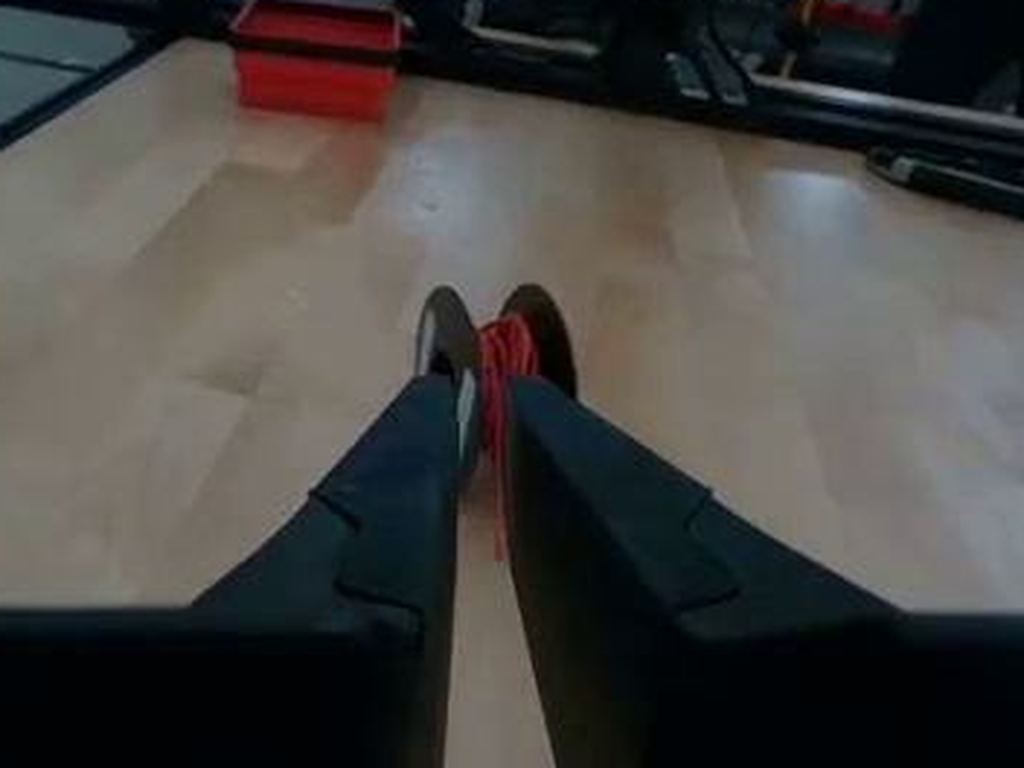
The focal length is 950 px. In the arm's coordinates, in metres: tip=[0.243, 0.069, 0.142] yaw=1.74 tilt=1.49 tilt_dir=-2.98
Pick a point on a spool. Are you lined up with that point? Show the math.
Spool: pixel (487, 341)
Going straight down, the gripper lands: below the picture
Offset right in the picture ≈ 0.031 m
Offset up in the picture ≈ 0.170 m
Picture right, in the arm's axes = (cos(yaw), sin(yaw)) = (cos(1.74), sin(1.74)) = (-0.168, 0.986)
Picture up, in the arm's axes = (-sin(yaw), cos(yaw)) = (-0.986, -0.168)
Move = offset right * picture right + offset up * picture up = 0.031 * (-0.168, 0.986) + 0.170 * (-0.986, -0.168) = (-0.173, 0.002) m
New position = tip + move = (0.243, 0.069) + (-0.173, 0.002) = (0.070, 0.071) m
Length of the move = sqrt((-0.173)^2 + 0.002^2) = 0.173 m
Lined up (within 0.02 m)? 0.173 >= 0.02, so no
